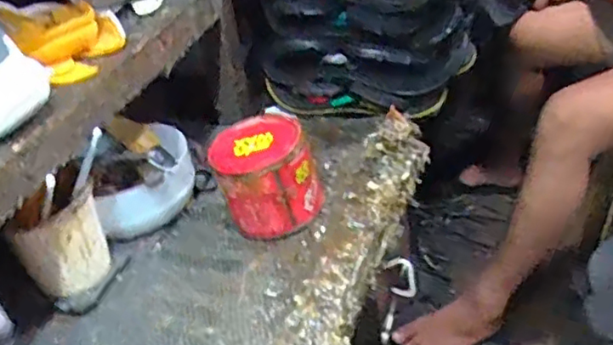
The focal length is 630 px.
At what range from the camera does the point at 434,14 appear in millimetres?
787

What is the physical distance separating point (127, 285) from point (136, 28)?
0.860ft

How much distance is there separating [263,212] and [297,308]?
0.113m

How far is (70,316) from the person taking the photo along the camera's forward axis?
61.6 cm

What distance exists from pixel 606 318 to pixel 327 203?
58.8 cm

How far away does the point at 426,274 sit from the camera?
143.4 centimetres

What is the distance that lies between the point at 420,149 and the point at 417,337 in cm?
58.4

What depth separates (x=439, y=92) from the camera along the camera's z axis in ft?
2.776

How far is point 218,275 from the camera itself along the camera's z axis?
0.645 meters

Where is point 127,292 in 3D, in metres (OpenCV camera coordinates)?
(-0.179, 0.121, 0.637)

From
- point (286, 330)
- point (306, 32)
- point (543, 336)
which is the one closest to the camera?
point (286, 330)

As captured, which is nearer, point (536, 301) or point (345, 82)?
point (345, 82)

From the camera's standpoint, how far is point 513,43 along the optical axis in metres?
1.272

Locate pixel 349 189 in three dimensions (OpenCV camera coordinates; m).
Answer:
(0.049, 0.019, 0.715)

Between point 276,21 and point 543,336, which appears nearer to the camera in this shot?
point 276,21

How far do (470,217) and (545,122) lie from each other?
535 mm

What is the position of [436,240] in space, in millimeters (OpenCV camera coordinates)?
(309, 161, 1501)

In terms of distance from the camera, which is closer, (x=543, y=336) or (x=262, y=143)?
(x=262, y=143)

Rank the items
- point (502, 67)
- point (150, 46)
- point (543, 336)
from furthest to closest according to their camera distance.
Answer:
point (502, 67) > point (543, 336) > point (150, 46)

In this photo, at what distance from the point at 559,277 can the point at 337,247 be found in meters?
0.786

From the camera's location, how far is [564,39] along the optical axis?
1288 millimetres

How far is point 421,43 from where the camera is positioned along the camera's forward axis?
80.1cm

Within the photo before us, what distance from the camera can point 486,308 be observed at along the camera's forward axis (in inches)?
48.08
